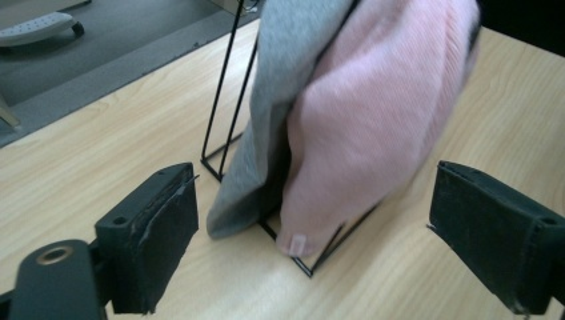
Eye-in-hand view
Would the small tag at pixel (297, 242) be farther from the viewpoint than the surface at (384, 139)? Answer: yes
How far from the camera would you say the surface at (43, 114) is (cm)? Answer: The camera sees the surface at (43, 114) at a depth of 115.8 cm.
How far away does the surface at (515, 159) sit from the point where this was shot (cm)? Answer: The camera is separated from the surface at (515, 159) by 30.3 cm.
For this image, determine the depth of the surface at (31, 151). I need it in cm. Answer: The camera is separated from the surface at (31, 151) by 31.5 cm.
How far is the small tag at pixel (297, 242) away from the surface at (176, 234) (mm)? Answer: The distance separating the small tag at pixel (297, 242) and the surface at (176, 234) is roughly 151 mm.
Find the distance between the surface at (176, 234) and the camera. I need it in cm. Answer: Measured from the camera, the surface at (176, 234) is 8.2 cm away.
